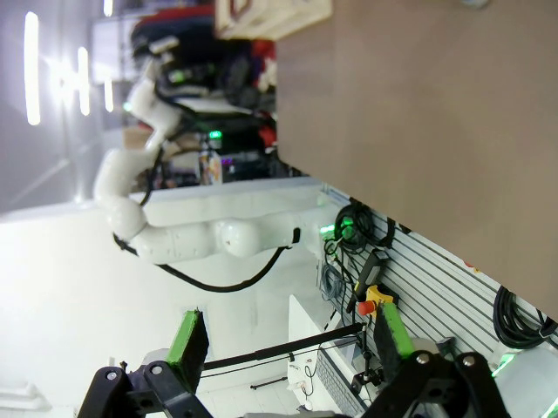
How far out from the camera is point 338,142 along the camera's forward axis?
692mm

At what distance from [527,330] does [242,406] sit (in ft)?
5.974

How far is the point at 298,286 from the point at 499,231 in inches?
59.13

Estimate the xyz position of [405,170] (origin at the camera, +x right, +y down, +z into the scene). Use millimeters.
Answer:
(208, -78, 511)

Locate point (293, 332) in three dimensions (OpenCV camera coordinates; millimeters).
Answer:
(38, 455, 1186)

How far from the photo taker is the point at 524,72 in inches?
10.58

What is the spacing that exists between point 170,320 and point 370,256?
1.332 m

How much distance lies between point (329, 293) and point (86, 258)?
125.4 centimetres

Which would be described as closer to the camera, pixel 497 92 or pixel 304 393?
pixel 497 92

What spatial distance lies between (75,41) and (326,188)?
5.449 ft

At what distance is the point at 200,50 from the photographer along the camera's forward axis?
1.479 metres

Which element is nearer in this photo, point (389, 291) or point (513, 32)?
point (513, 32)

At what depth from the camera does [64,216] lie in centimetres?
134.3

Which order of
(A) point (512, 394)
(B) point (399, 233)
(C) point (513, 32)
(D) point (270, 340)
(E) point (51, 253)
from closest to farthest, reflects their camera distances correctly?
(C) point (513, 32) → (A) point (512, 394) → (B) point (399, 233) → (E) point (51, 253) → (D) point (270, 340)

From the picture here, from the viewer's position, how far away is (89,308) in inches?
58.98

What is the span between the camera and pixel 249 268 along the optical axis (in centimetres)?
166.4

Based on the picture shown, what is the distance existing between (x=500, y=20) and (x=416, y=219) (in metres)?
0.341

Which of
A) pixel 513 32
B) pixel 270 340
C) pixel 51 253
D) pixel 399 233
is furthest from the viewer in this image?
pixel 270 340

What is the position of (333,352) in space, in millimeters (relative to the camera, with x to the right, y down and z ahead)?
(146, 400, 865)

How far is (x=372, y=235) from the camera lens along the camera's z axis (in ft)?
2.592

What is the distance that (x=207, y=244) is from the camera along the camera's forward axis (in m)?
0.836

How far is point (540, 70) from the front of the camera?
0.247 meters

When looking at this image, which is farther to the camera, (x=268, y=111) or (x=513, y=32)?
(x=268, y=111)
